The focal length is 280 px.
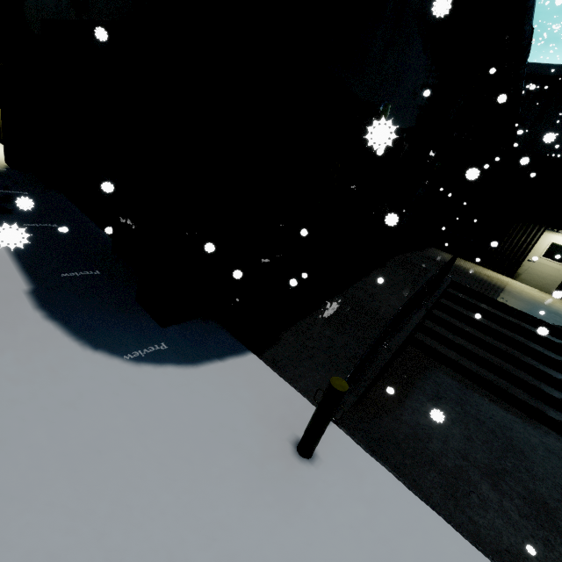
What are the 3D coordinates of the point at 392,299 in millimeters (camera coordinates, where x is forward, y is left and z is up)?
(7250, -2866, -464)

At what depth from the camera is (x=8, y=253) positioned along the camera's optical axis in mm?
5352

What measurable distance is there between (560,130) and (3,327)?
3458 centimetres

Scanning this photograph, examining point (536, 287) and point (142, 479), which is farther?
point (536, 287)

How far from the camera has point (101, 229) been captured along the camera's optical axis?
7.58m

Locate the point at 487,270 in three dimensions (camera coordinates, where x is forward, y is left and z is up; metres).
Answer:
(12.91, -9.50, 0.46)

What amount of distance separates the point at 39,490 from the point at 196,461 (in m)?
1.33

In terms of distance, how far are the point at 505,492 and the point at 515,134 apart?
2099 cm

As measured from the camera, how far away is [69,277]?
5.27 m

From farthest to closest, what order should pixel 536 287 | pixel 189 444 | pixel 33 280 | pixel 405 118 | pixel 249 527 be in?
1. pixel 536 287
2. pixel 405 118
3. pixel 33 280
4. pixel 189 444
5. pixel 249 527

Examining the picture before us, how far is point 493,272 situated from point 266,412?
13.8m

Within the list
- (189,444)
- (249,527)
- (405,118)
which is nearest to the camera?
(249,527)

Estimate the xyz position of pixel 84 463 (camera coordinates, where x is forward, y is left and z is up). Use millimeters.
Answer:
(2707, 1891, -1755)

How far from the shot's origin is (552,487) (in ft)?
14.3

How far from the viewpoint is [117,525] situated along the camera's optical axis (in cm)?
238

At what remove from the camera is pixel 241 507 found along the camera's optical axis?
9.12 ft

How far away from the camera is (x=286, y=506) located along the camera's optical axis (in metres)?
2.91

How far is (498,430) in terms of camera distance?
5.21 m

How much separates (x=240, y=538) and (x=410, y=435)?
305cm

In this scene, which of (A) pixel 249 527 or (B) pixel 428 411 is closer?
(A) pixel 249 527

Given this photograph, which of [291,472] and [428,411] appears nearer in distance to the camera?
[291,472]

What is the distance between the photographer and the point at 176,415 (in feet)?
11.3

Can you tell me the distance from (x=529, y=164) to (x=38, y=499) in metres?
17.4
